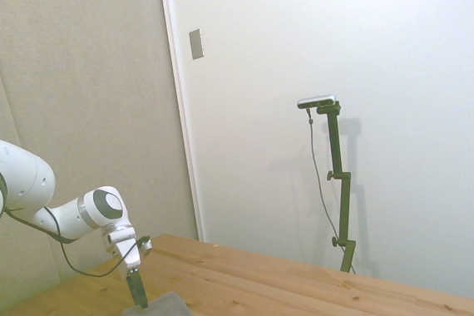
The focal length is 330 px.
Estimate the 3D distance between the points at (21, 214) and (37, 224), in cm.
8.4
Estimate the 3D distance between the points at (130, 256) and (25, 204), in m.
0.273
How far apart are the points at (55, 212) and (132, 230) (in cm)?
19.4
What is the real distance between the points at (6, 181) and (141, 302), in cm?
42.5
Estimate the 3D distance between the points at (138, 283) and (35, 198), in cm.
33.3
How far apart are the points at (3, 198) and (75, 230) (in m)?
0.261
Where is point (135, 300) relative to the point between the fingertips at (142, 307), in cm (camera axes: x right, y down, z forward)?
-2.7, -0.5, 4.0
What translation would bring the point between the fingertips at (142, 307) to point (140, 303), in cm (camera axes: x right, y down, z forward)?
0.3, -2.3, -4.4
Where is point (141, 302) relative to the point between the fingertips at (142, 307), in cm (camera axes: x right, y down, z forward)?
0.7, -2.6, -4.1
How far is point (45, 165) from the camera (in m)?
0.635
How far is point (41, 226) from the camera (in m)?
0.761
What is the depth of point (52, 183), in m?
0.645
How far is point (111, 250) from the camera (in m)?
0.888
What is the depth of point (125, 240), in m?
0.825
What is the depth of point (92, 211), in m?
0.801
